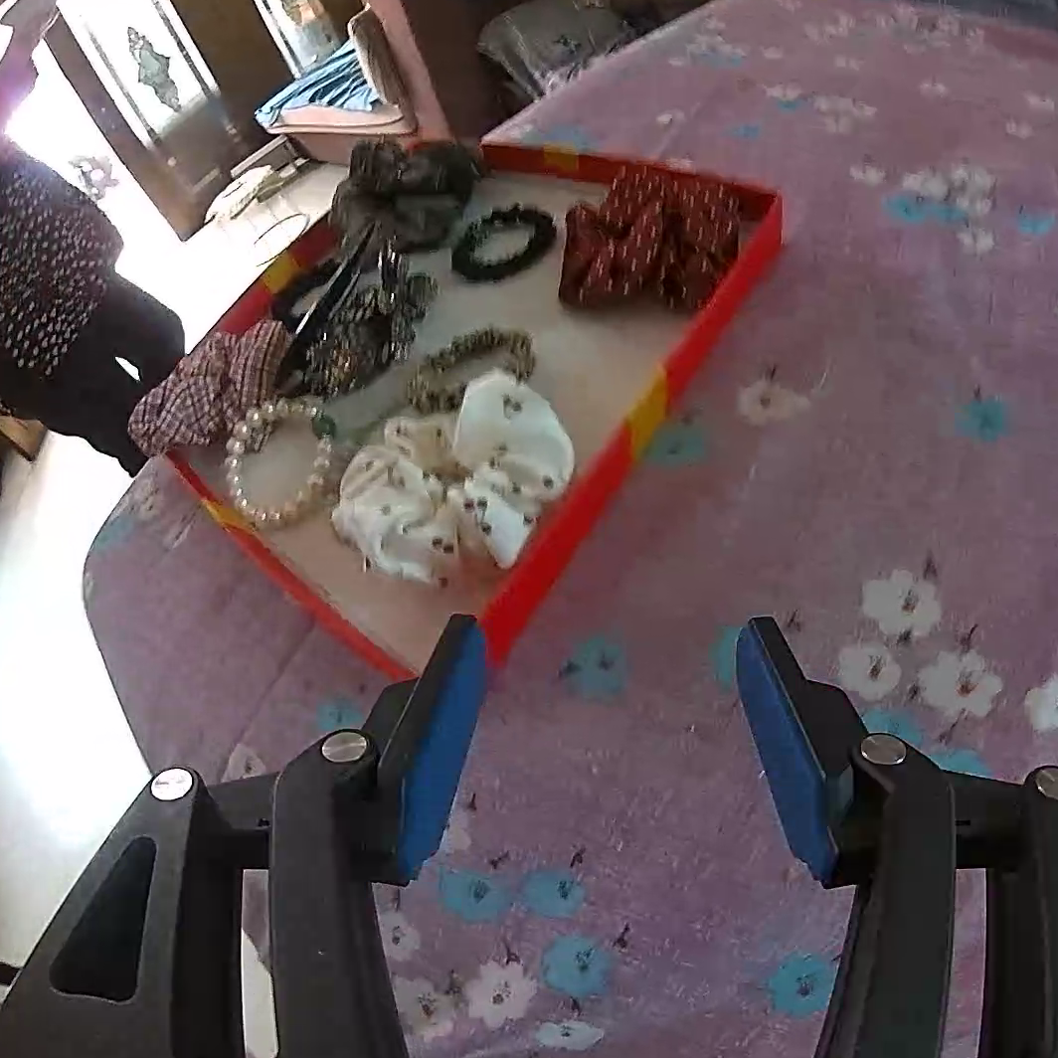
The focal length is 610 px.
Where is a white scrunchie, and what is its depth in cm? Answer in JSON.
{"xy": [446, 481], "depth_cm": 21.4}
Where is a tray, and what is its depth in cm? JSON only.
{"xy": [612, 370], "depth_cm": 25.6}
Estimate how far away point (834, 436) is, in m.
0.222
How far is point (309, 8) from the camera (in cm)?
242.4
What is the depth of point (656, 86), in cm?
41.7
